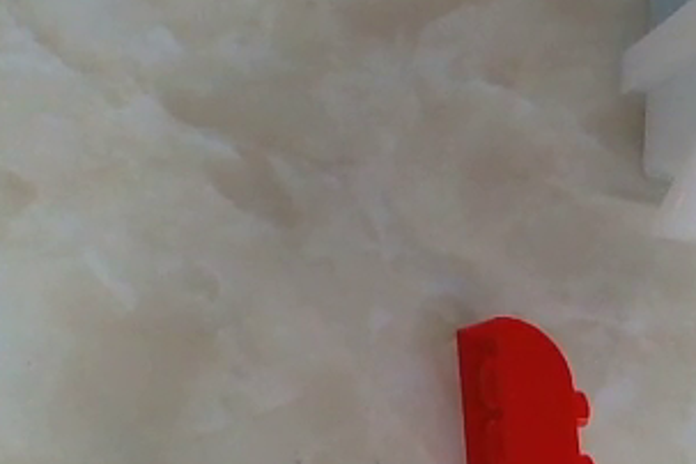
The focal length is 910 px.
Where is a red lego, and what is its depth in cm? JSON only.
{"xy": [527, 410], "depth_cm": 22.3}
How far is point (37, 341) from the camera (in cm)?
23.0
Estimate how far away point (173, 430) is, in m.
0.23
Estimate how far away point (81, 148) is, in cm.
24.5
